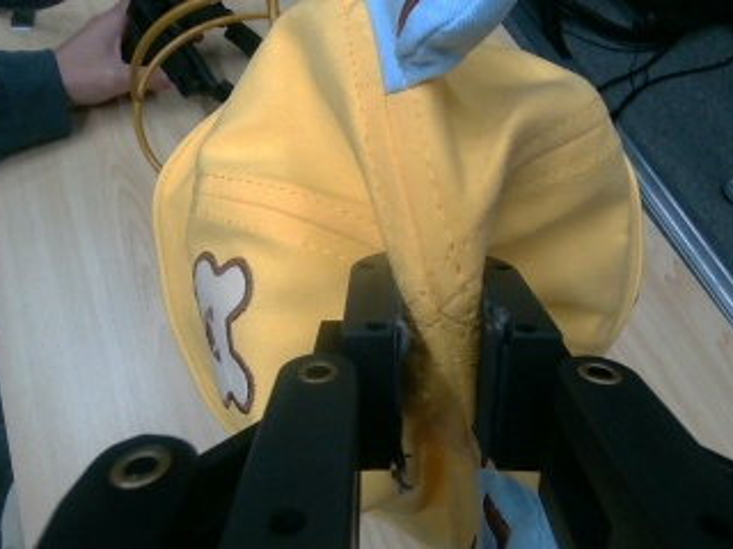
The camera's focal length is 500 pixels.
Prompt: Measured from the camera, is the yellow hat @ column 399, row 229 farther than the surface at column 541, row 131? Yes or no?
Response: No

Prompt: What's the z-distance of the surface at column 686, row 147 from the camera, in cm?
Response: About 135.1 centimetres

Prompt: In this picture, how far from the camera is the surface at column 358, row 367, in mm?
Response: About 77 millimetres

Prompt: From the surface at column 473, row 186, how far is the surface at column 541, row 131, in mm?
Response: About 33 millimetres

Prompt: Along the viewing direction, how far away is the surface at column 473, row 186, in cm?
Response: About 9.4 centimetres

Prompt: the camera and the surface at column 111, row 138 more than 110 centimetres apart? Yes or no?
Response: No

